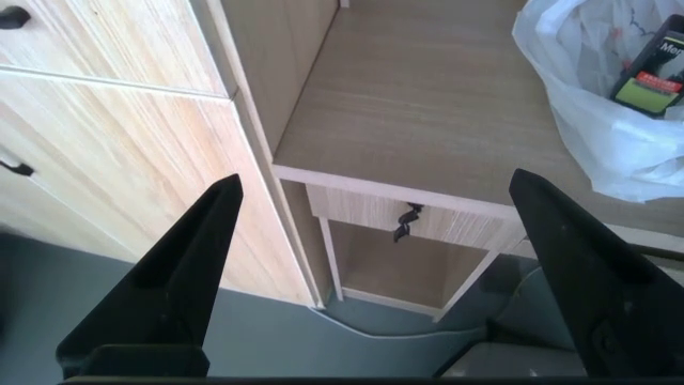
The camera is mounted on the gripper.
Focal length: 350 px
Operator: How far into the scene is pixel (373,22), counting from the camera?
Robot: 530 millimetres
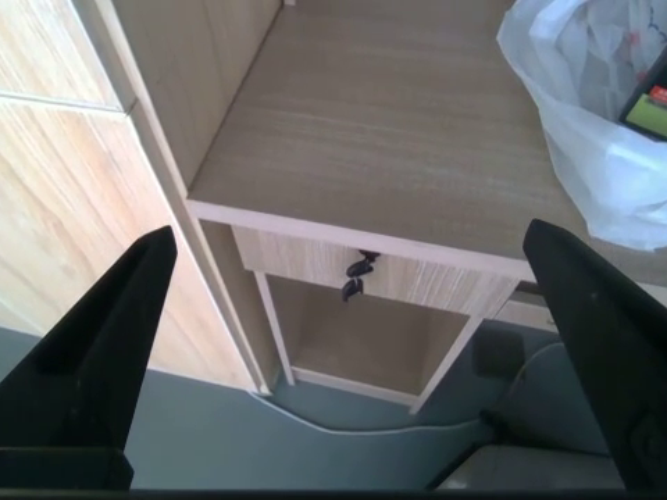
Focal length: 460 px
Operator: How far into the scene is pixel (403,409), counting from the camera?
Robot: 972 millimetres
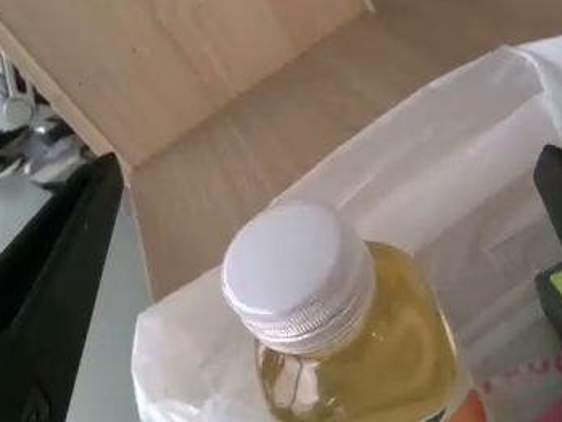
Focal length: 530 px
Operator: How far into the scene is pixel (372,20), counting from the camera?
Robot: 570 millimetres
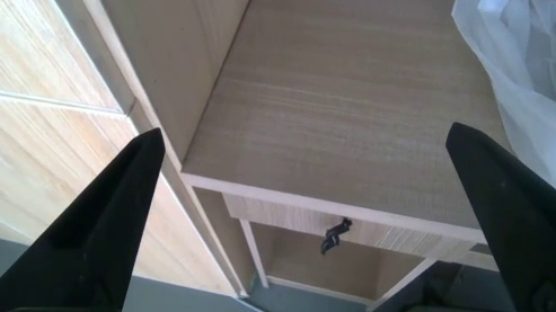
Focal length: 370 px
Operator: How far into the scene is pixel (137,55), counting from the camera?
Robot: 257 millimetres
